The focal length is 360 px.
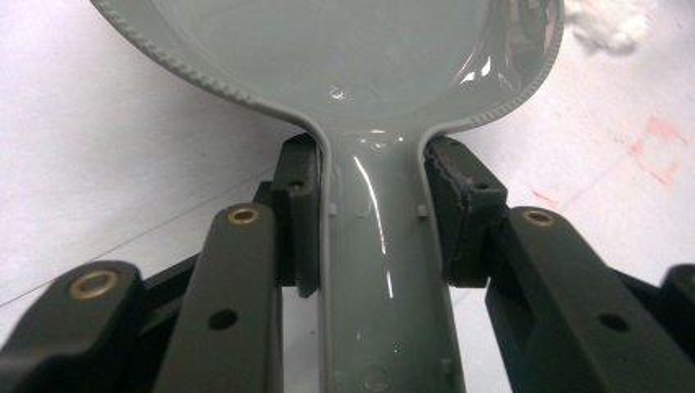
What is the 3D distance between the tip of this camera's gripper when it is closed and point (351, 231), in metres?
0.020

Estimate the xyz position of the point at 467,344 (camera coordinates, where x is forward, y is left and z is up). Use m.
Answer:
(0.143, -0.048, -0.060)

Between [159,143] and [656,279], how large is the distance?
0.241 meters

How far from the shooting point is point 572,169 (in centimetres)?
19.0

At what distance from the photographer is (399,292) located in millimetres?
86

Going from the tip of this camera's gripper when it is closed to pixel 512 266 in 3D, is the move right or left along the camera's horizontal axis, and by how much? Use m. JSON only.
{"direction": "right", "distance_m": 0.030}

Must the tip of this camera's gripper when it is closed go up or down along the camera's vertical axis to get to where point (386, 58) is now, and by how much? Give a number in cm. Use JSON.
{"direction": "up", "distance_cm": 5.1}

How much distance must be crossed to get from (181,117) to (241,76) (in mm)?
52

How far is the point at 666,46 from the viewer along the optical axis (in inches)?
9.91

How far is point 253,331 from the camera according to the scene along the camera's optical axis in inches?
2.05

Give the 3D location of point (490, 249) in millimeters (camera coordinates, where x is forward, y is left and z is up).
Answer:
(83, -34, -12)

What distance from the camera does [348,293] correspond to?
0.086 metres

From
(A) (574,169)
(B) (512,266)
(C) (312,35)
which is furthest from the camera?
(A) (574,169)

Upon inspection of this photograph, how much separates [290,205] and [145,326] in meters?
0.037

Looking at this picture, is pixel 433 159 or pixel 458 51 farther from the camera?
pixel 458 51

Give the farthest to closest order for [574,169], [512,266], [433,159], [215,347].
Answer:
[574,169], [433,159], [512,266], [215,347]

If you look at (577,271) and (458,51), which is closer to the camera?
(577,271)

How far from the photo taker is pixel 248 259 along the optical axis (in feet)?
0.216

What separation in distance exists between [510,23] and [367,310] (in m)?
0.140

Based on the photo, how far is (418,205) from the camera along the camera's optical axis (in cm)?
9.7

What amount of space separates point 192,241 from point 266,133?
5.8 centimetres

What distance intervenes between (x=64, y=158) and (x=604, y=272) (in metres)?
0.179

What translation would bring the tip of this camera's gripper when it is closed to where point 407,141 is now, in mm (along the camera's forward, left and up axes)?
(2, -14, 12)

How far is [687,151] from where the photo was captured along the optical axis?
0.213 m

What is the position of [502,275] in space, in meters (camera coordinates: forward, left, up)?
(0.079, -0.034, -0.018)

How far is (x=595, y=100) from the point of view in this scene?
0.215 meters
